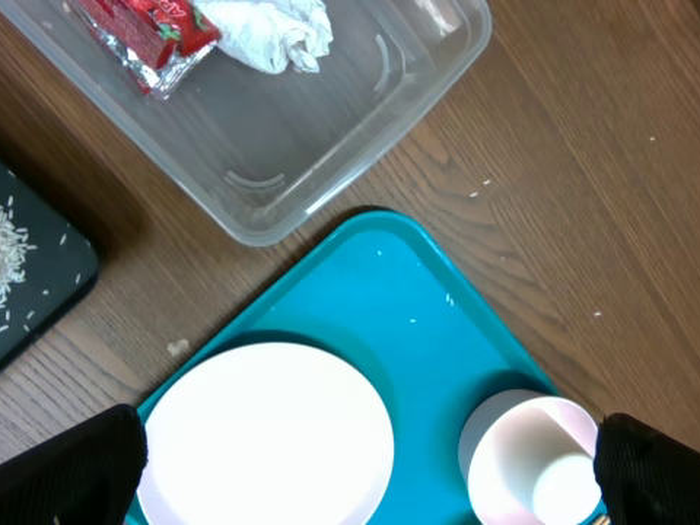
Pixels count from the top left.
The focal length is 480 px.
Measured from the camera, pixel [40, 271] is 318 millimeters away.
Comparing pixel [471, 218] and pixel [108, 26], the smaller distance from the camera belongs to pixel [108, 26].
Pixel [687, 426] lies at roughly 454 millimeters from the camera.
